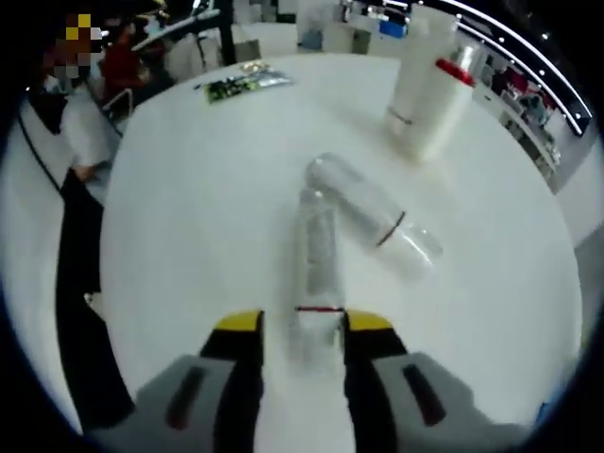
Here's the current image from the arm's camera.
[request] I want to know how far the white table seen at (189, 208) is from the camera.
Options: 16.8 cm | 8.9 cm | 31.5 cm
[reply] 16.8 cm
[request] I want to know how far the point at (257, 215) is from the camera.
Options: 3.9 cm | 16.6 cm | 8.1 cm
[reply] 16.6 cm
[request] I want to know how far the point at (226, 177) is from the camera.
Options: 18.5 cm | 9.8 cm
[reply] 18.5 cm
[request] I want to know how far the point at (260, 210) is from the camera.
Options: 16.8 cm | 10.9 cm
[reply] 16.8 cm
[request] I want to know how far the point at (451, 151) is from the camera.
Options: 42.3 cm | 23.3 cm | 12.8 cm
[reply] 23.3 cm
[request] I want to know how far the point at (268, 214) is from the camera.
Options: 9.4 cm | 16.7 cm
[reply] 16.7 cm
